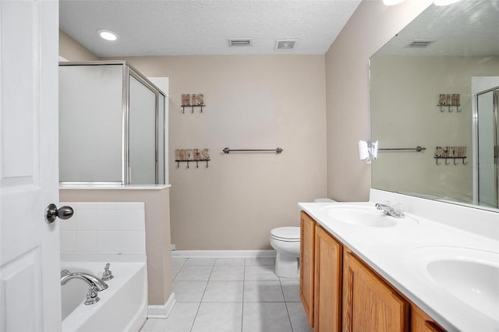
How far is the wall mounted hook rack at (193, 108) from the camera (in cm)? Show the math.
Endpoints: (180, 107), (205, 105)
True size ≈ 30.7 cm
Size in the image = √((205 − 180)² + (107 − 105)²) = 25 px
Focal length ≈ 210 px
Distance from the camera = focal length × true size / size in the image = 210 × 30.7 / 25 = 257.9 cm
